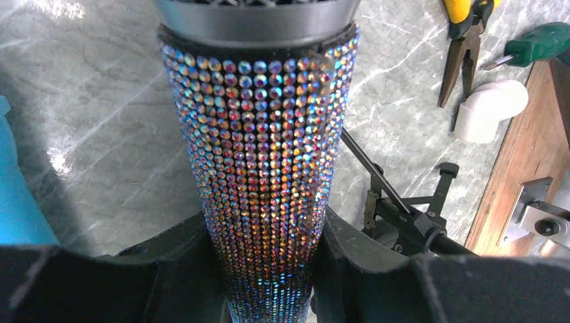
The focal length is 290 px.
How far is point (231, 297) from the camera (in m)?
0.10
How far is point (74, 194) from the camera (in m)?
0.14
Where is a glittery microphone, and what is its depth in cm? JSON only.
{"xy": [258, 54], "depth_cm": 5.2}
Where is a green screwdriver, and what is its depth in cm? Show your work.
Location: (545, 43)
Opposite edges: (523, 36), (531, 63)
Span in the image = √((531 - 523)² + (63 - 36)²) = 28 px
True span ≈ 2.7 cm
Distance from the camera = focal length · true span / span in the image = 290 · 2.7 / 28 = 28.0 cm
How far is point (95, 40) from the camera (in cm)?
12.8
